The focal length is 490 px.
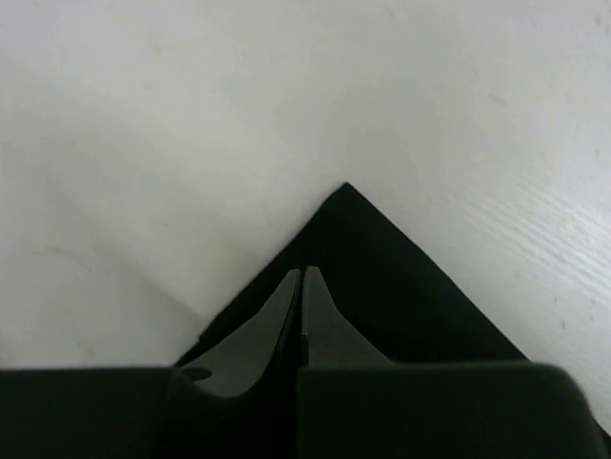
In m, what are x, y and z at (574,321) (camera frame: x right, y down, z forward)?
(0.138, 0.047, 0.246)

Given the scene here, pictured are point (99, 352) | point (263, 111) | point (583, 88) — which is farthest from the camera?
point (99, 352)

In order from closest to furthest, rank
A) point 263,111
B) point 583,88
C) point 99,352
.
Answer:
point 583,88
point 263,111
point 99,352

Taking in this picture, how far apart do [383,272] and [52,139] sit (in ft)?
0.748

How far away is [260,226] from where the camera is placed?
28.4 centimetres

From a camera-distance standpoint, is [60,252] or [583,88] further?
[60,252]

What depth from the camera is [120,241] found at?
1.001 feet

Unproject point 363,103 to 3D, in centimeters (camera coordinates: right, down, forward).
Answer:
(3.3, -7.1, 27.1)

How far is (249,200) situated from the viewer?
28.6 cm

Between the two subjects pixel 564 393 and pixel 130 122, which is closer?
pixel 564 393

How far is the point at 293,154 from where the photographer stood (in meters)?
0.280

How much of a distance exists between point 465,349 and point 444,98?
0.133 metres

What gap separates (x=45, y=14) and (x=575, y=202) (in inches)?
13.56

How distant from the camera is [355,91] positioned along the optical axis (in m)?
0.272

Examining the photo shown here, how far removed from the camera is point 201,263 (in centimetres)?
29.3

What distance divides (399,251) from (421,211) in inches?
0.99

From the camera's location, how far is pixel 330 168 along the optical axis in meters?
0.275

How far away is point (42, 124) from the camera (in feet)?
1.046

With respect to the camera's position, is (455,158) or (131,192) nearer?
(455,158)

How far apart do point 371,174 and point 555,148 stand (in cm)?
9.7

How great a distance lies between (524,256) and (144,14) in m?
0.267

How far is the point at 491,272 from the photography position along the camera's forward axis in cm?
25.5

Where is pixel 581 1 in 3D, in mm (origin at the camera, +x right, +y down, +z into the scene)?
(145, -119, 245)
